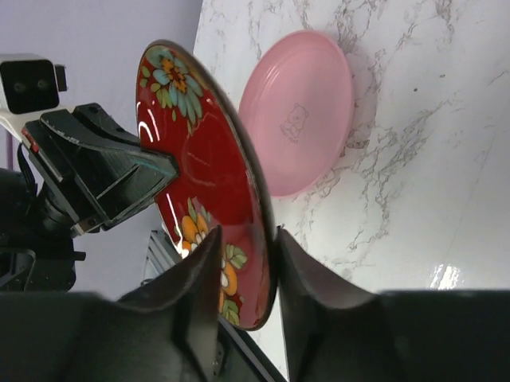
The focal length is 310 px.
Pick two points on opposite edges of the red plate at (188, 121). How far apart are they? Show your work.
Actual size ≈ 14.6 cm
Edge pixels: (152, 44), (263, 323)
Apparent size = √((263 − 152)² + (323 − 44)²) = 300 px
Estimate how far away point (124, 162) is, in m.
0.232
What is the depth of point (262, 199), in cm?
12.2
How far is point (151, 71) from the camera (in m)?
0.173
